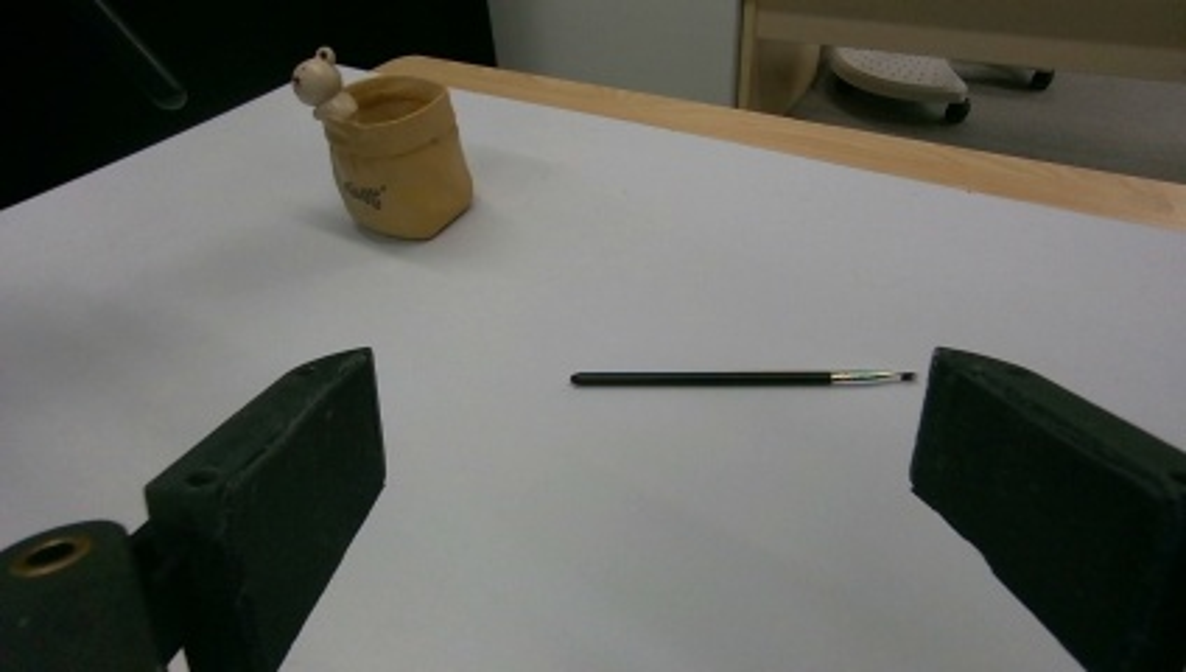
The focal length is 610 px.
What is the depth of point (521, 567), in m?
0.218
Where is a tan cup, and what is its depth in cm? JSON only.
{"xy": [398, 155], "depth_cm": 33.9}
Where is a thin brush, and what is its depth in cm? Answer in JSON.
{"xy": [742, 379], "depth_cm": 27.0}
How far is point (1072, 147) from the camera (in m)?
1.530
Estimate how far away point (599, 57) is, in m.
1.590
